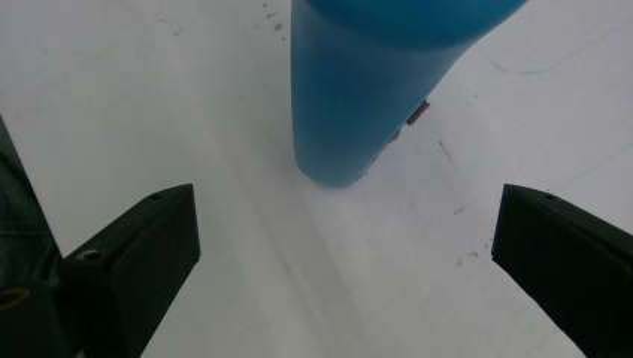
- How far back from the lens is pixel <284, 288>, in mm? Return JSON.
- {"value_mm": 192}
- Give me the range from the camera to pixel <614, 49>. Use mm. Return JSON.
- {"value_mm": 228}
- For this image, determine the depth of pixel <530, 140>. Use mm. Return JSON.
- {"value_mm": 214}
- Tell me the distance between pixel <24, 126> and pixel <311, 39>. Use mm. Return JSON.
- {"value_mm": 226}
